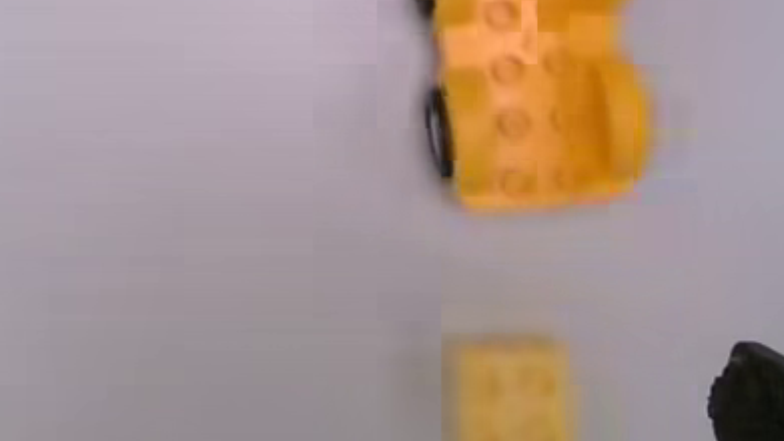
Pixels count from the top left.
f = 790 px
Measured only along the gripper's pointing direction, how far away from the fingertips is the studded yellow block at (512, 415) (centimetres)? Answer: 9.2
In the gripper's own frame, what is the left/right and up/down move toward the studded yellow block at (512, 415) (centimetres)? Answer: 5.2 right and 10.6 down
